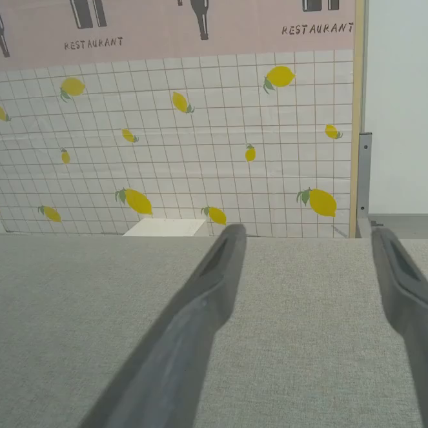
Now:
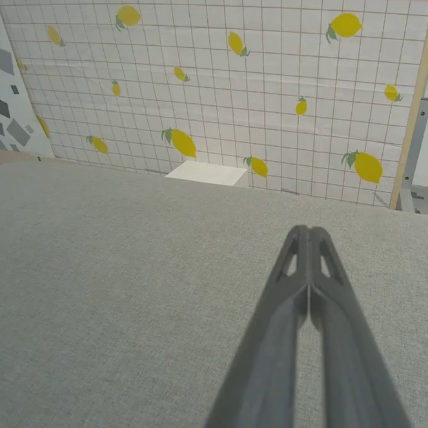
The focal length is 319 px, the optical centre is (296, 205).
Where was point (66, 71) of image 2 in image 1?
[13, 144]
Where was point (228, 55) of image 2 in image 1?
[173, 113]
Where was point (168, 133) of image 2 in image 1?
[121, 193]
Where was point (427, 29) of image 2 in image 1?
[352, 72]
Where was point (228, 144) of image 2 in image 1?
[184, 198]
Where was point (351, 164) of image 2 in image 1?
[306, 201]
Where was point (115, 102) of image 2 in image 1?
[66, 170]
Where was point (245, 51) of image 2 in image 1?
[190, 109]
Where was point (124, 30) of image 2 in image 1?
[70, 100]
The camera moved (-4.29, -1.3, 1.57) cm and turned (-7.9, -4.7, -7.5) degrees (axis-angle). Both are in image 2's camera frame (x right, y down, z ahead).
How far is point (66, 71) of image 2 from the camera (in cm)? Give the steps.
In image 1: (13, 144)
Lens distortion: too large to triangulate
Depth ≈ 100.6 cm
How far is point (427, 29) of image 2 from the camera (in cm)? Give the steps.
In image 1: (352, 72)
Lens distortion: small
With the camera's turn undone = (352, 72) rotated by (7.9, 4.7, 7.5) degrees = (406, 25)
Shift in x = 406 - 427 = -21 px
Pixels from centre = 406 - 296 = 110 px
Depth = (focal length · move right - pixels from centre · move ahead) / shift = (319 · (-4.29) - 110 · 1.57) / (-21) = (-1368.51 - 172.7) / (-21) = -1541.21 / (-21) = 73.4 cm
